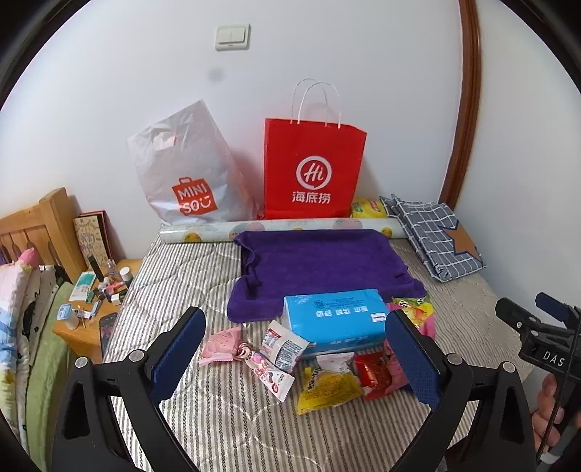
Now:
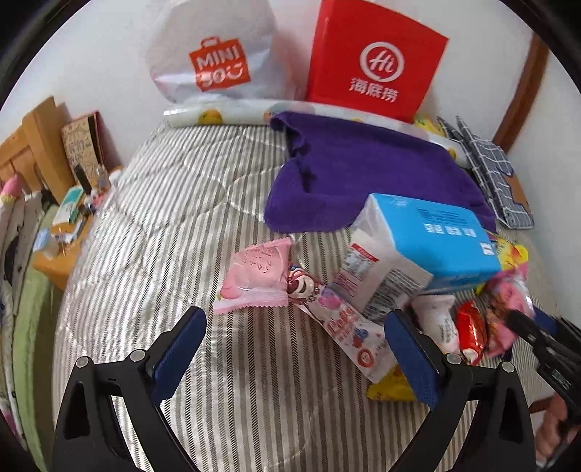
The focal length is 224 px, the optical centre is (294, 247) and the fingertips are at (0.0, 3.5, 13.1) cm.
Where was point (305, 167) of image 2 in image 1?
[252, 280]
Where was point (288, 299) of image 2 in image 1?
[236, 358]
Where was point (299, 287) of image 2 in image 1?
[242, 352]
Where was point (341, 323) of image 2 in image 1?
[263, 370]
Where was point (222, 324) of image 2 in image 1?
[204, 371]
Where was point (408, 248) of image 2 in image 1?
[299, 328]
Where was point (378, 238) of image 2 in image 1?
[283, 324]
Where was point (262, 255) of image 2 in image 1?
[222, 336]
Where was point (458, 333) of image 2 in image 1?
[357, 377]
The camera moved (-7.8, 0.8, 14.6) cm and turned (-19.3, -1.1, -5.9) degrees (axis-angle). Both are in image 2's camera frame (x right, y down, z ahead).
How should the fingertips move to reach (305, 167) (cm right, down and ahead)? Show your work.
Match in image 1: (252, 280)
Lens distortion: small
With the camera's turn undone = (252, 280) rotated by (19.3, 1.1, 5.9) degrees = (257, 200)
Disparity in x = 257 - 305 = -48 px
Pixels from centre = 257 - 294 = -37 px
Depth = (focal length * move right - pixels from centre * move ahead) / disparity = (224 * (-7.8) - (-37) * 14.6) / (-48) = (-1747.2 - (-540.2)) / (-48) = -1207 / (-48) = 25.1 cm
Right of the camera: about 1.3 cm
Down from the camera: about -9.4 cm
From the fingertips = (right, down, depth) - fingertips = (1.3, -9.4, 25.1) - (0.0, 3.5, 13.1) = (1.3, -12.9, 12.0) cm
Is that point where the fingertips would close? no
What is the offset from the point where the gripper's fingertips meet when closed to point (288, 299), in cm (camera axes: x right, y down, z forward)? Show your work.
Match in image 1: (236, 358)
Lens distortion: too large to triangulate
Estimated depth: about 15.8 cm
Right of the camera = (x - centre x) * depth / focal length = (288 - 294) * 15.8 / 224 = -0.4 cm
Down from the camera = (y - centre y) * depth / focal length = (299 - 247) * 15.8 / 224 = 3.7 cm
From the fingertips = (right, down, depth) - fingertips = (-0.4, 3.7, 15.8) - (0.0, 3.5, 13.1) = (-0.4, 0.2, 2.7) cm
Is that point where the fingertips would close? no
